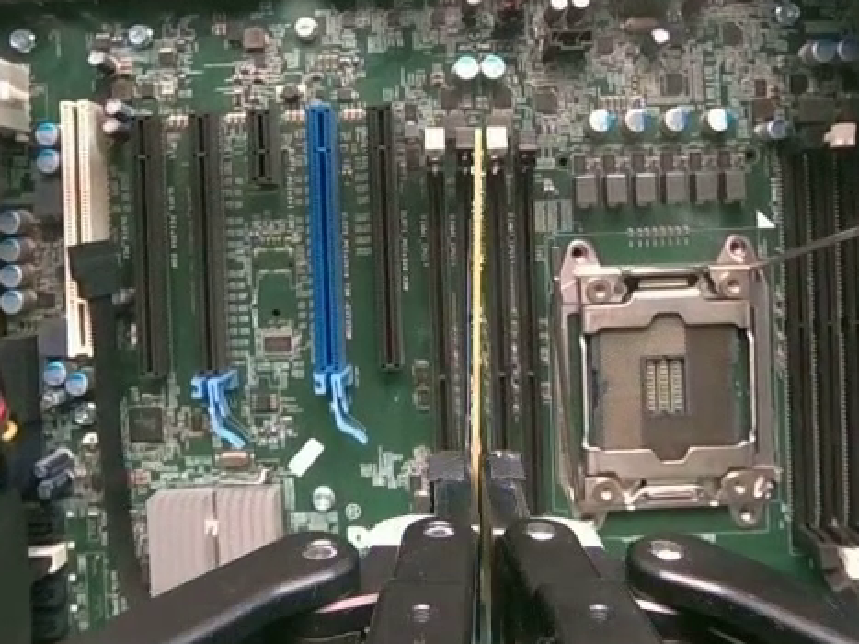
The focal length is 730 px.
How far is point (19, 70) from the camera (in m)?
0.25
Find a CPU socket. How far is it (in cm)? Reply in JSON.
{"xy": [664, 365], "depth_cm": 25.3}
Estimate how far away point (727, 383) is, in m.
0.25
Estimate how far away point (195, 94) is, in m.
0.26
